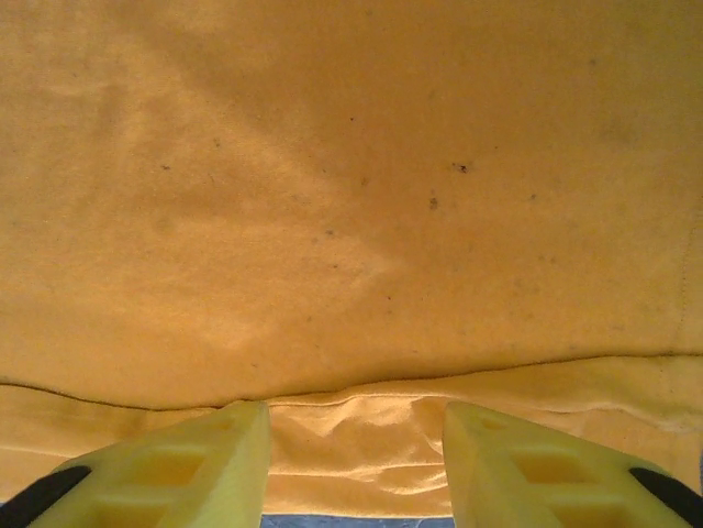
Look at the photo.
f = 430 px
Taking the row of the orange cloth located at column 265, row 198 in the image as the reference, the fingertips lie below it.
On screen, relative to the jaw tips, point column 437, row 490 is lower.
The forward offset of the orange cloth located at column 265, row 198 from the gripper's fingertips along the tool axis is 0.08m.
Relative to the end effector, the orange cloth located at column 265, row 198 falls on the left.
